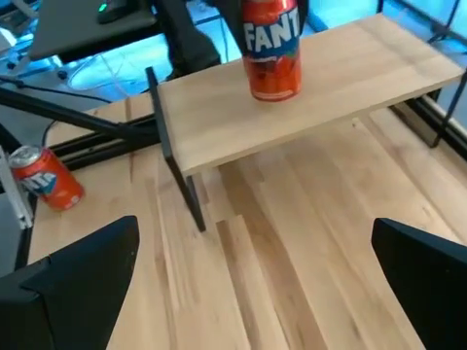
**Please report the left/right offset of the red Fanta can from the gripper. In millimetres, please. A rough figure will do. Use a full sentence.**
The lateral offset of the red Fanta can from the gripper fingertips is 31 mm right.

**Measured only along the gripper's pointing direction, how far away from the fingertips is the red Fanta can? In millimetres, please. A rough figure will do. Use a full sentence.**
To be level with the red Fanta can, the gripper must still advance 279 mm.

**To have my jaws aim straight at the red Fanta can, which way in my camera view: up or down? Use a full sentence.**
From the wrist cam's viewpoint, getting the tool on the red Fanta can means going up.

